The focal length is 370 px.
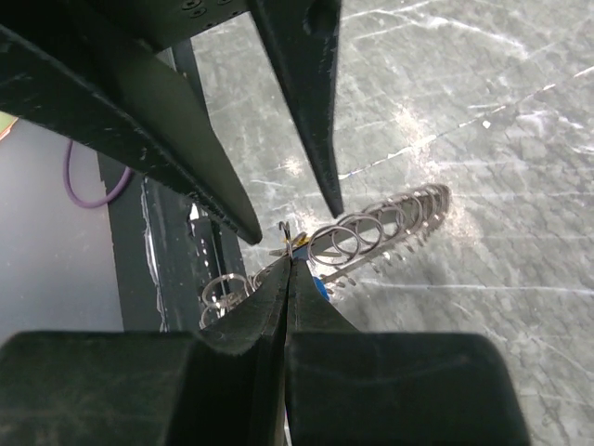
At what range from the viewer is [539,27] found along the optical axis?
319 mm

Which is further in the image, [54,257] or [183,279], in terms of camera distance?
[54,257]

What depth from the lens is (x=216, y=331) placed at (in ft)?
0.25

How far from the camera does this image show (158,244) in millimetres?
403

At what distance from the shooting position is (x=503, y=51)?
324mm

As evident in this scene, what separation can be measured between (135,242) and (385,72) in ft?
1.07

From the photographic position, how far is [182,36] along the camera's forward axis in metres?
0.12

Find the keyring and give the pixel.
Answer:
(376, 226)

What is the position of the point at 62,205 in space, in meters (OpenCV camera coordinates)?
(-0.317, -0.020, 0.475)

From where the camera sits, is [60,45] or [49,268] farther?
[49,268]

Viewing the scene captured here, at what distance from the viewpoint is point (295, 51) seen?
0.08 meters

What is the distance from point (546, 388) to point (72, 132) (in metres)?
0.31

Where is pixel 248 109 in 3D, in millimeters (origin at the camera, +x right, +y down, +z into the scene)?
(-63, -126, 411)

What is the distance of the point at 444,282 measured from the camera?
11.62 inches

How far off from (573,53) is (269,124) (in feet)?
0.92

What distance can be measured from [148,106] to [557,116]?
0.33m

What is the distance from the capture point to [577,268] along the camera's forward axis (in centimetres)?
26.5

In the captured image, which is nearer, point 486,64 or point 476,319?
point 476,319
